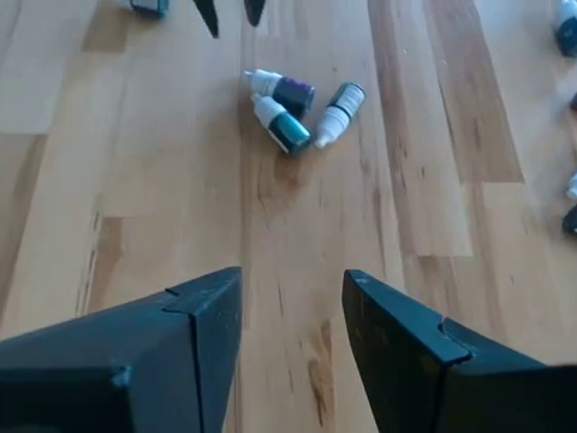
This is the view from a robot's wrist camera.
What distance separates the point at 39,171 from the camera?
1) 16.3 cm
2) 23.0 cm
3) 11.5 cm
2
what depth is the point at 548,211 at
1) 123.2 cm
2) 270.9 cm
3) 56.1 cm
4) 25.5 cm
4
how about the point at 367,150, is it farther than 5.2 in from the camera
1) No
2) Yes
2
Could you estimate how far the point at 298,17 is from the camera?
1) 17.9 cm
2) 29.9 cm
2
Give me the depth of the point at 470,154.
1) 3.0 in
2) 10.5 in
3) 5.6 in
2
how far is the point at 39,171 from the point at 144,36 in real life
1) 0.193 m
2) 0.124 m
2
